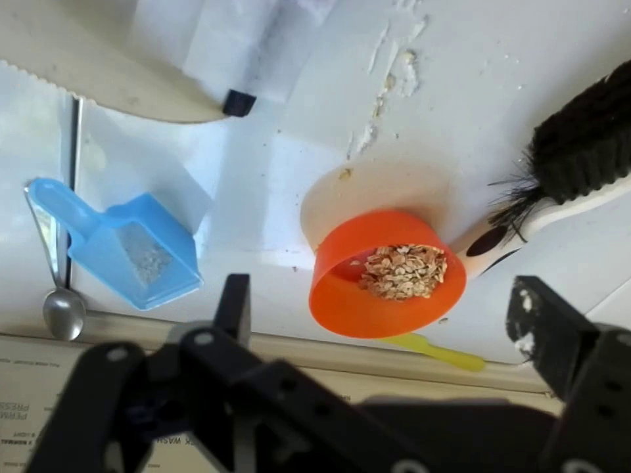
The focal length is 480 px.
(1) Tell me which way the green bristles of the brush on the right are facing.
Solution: The bristles are black, not green, and face up and left.
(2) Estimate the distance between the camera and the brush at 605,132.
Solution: Roughly 30.9 cm.
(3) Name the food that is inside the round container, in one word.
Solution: Oats
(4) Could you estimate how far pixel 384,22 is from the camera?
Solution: Close to 27.3 cm.
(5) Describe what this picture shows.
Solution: A robot gripper is over a messy white surface holding an orange cup of flakes, a small blue scoop, a metal spoon, a yellow-handled utensil and a brush, with a panel of printed labels along the bottom edge.
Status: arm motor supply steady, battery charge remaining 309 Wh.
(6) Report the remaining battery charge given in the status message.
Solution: 309 Wh
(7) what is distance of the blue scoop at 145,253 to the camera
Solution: I'd estimate 36.0 cm.
